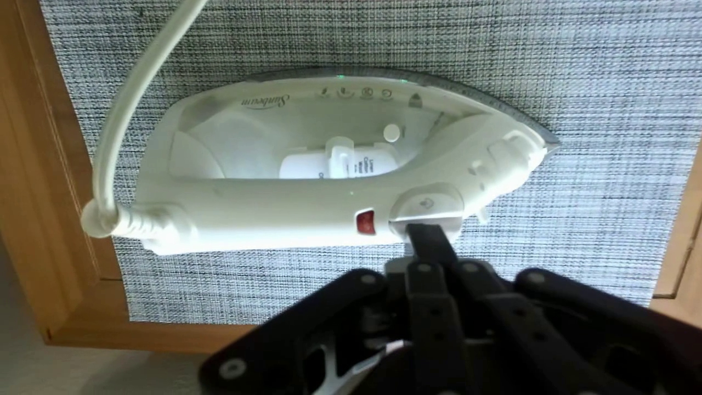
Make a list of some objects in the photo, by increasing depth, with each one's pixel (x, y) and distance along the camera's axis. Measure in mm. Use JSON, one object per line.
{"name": "white clothes iron", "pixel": [345, 156], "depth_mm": 234}
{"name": "gray woven placemat", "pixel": [619, 83], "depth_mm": 261}

